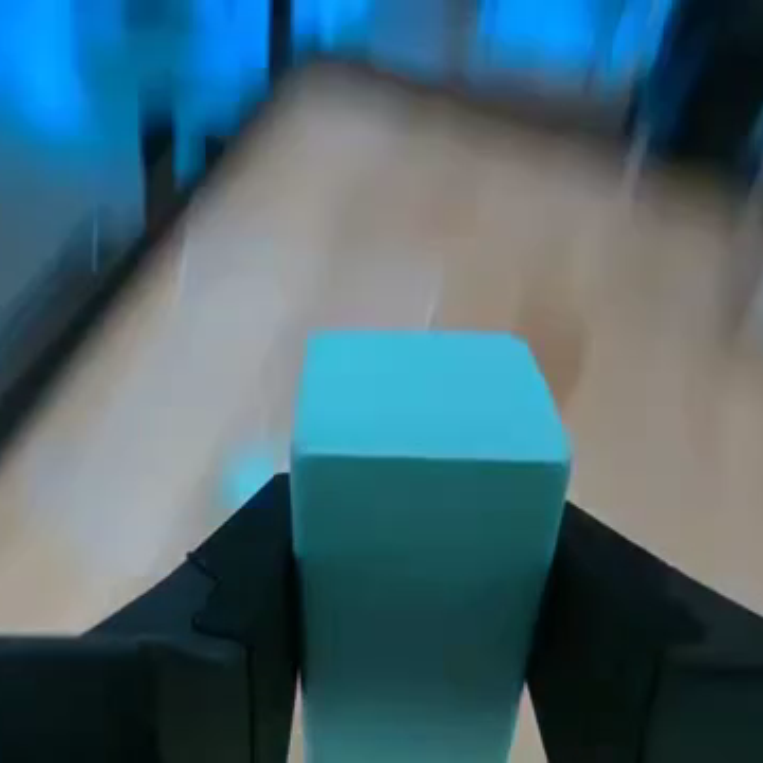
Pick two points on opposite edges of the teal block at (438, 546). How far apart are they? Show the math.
Physical size ≈ 2.9 cm
Edge pixels: (295, 546), (554, 546)
Apparent size = 554 − 295 = 259 px
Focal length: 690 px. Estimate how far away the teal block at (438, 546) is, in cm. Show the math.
Depth = focal length × physical size / apparent size = 690 × 2.9 / 259 = 7.7 cm
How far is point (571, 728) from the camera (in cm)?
7.8
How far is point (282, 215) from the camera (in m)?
0.494
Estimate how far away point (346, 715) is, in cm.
9.1
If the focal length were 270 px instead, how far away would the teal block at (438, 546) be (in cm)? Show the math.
Depth = focal length × physical size / apparent size = 270 × 2.9 / 259 = 3.0 cm
